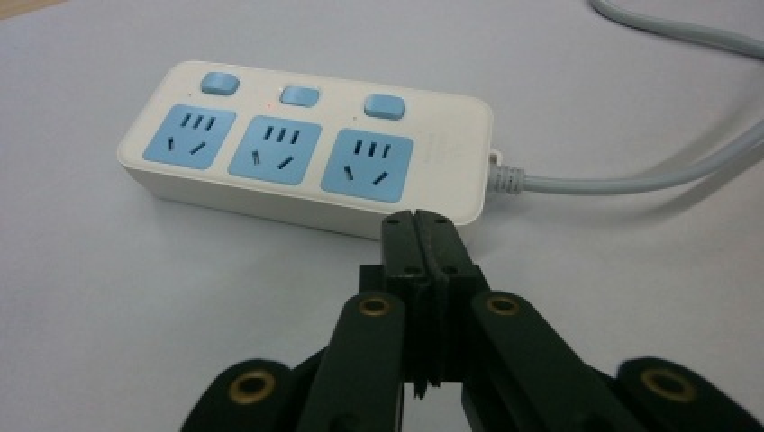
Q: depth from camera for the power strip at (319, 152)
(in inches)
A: Roughly 6.8 inches
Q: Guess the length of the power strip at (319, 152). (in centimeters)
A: Roughly 16.5 centimeters
